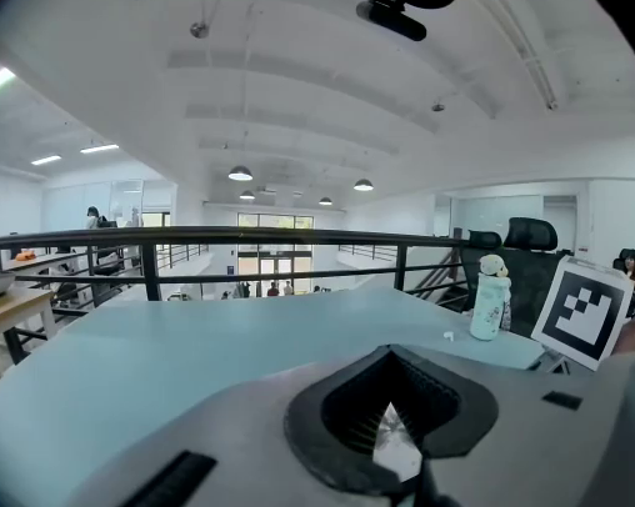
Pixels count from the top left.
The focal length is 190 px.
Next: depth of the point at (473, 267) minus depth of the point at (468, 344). 89 centimeters.
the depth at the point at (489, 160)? 265 centimeters.
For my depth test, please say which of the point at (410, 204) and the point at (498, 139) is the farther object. The point at (410, 204).
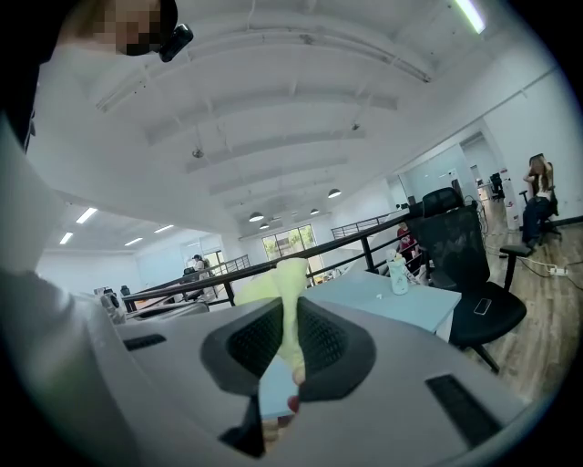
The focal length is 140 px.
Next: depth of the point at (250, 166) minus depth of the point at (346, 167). -138 centimeters.
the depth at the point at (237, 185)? 479 centimeters.
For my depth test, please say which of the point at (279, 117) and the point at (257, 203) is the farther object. The point at (257, 203).
